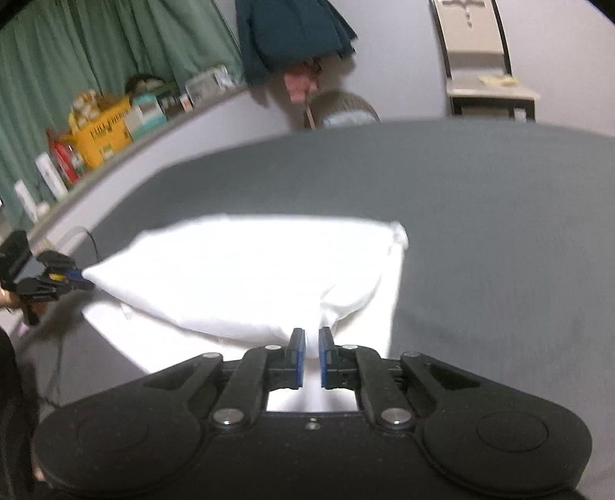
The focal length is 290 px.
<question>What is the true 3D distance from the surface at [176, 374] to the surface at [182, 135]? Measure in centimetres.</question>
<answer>Best guess: 123.7 centimetres.</answer>
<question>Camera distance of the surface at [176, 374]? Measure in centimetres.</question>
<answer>I'd estimate 7.5 centimetres.</answer>
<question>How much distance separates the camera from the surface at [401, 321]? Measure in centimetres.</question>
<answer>Approximately 22.6 centimetres.</answer>
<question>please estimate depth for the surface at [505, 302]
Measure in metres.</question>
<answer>About 0.206 metres from the camera.</answer>
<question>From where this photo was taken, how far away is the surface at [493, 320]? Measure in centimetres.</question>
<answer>Estimated at 19.8 centimetres.</answer>
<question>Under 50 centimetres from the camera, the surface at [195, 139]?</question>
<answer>no</answer>
